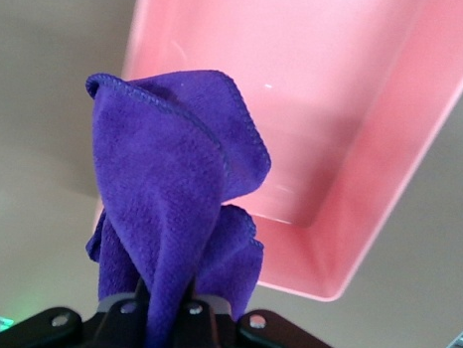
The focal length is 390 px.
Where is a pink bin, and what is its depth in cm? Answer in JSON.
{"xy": [351, 14], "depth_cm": 35.6}
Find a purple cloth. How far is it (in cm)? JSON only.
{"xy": [181, 150], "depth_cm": 15.5}
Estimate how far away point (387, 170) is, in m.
0.35
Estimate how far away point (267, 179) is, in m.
0.44
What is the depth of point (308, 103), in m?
0.40
